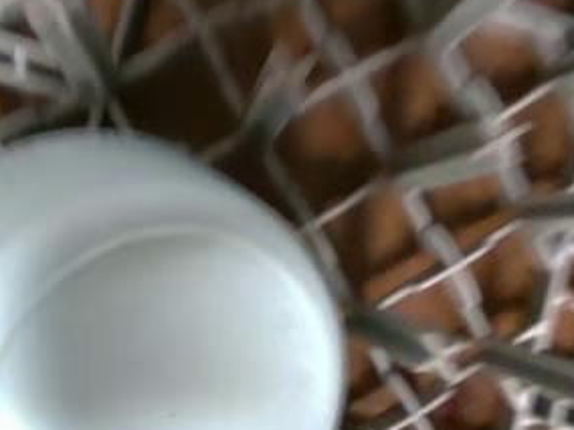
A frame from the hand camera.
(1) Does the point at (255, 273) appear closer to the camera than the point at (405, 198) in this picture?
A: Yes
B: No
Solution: A: Yes
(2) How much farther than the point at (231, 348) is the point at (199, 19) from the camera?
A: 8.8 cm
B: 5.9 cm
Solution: A: 8.8 cm
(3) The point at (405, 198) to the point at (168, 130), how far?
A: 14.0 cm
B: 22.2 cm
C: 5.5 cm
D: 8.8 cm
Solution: D: 8.8 cm
